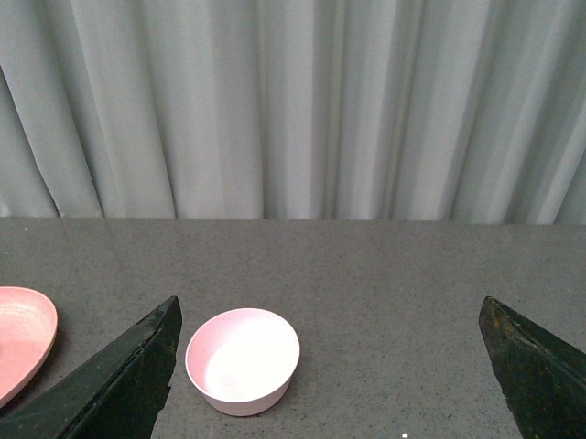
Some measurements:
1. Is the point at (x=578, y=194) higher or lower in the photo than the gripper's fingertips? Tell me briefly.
In the photo, the point at (x=578, y=194) appears higher than the gripper's fingertips.
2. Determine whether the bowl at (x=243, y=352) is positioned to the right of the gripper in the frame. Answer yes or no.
no
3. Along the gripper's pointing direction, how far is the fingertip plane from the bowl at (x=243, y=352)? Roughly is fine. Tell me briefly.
Approximately 23 centimetres.
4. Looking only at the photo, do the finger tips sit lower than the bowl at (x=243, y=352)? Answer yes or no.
No.
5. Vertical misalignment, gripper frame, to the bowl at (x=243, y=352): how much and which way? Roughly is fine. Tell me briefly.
A correction of 29 centimetres down.
